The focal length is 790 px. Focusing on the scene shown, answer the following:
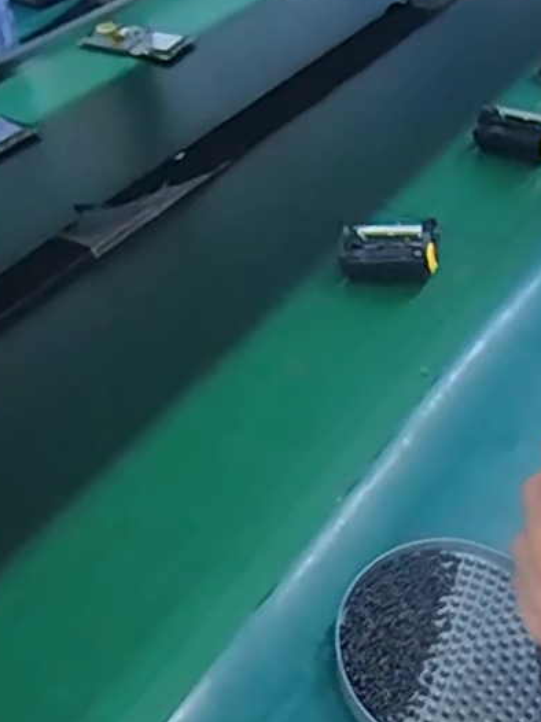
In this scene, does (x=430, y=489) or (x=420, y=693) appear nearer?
(x=420, y=693)

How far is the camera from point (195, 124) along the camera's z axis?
1.08 metres

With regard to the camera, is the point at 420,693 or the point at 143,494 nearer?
the point at 420,693

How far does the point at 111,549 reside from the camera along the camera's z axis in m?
0.46

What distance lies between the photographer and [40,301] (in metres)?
0.63

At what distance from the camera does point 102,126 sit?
3.280 ft

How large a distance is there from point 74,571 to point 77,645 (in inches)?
1.86

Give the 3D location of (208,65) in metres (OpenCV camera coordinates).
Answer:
(-0.077, -0.373, 1.058)

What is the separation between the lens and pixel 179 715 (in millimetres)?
360

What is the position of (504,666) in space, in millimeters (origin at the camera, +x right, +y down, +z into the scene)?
(113, 148, 361)

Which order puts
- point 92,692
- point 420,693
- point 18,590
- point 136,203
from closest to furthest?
point 420,693 < point 92,692 < point 18,590 < point 136,203

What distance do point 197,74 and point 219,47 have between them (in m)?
0.04

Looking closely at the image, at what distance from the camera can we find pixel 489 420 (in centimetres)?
48.4

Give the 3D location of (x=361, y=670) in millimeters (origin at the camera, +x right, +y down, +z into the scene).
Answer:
(43, 147, 357)

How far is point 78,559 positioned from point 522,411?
0.938 feet

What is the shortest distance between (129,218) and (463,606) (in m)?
0.42

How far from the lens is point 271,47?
108.1 cm

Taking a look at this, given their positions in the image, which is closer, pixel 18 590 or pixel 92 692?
pixel 92 692

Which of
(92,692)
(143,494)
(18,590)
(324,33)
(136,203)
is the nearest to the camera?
(92,692)

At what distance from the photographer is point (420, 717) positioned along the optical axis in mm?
343

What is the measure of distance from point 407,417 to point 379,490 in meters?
0.07

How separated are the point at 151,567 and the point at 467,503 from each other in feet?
0.61

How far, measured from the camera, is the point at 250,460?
1.608 feet
